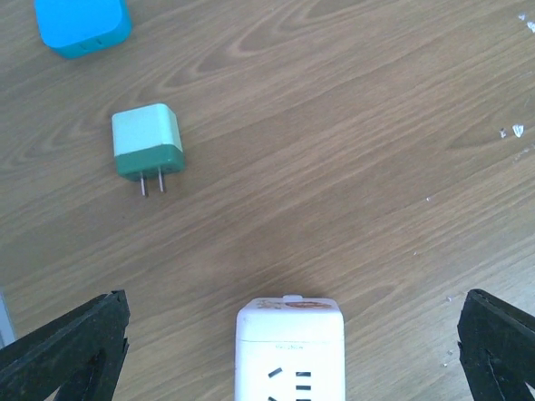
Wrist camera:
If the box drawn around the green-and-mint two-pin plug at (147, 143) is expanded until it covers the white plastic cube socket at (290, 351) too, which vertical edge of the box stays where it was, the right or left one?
left
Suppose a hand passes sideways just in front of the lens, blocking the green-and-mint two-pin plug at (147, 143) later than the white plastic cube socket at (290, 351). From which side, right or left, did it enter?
right
